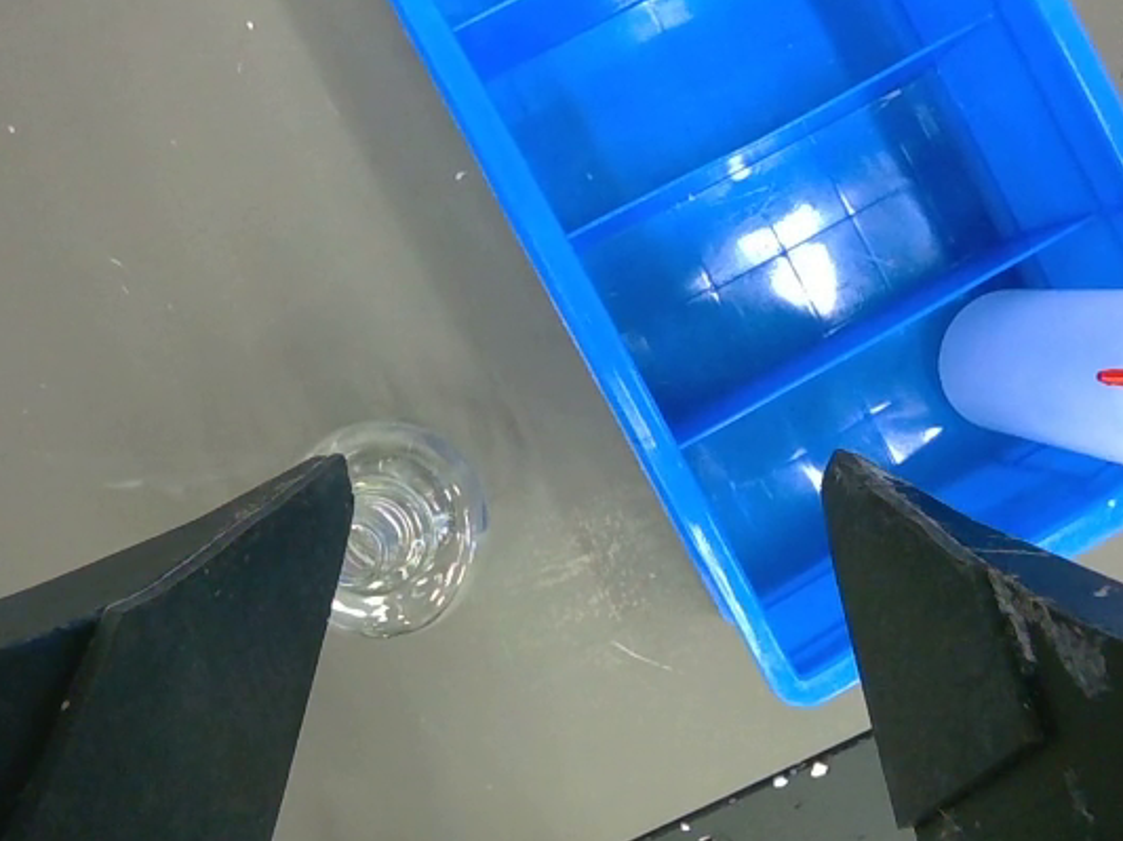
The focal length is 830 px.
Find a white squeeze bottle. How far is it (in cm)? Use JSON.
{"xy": [1033, 359], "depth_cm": 27.4}
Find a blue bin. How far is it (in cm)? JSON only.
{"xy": [681, 74], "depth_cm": 34.7}
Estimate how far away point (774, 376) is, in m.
0.326
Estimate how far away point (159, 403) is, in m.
0.334
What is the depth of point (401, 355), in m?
0.341
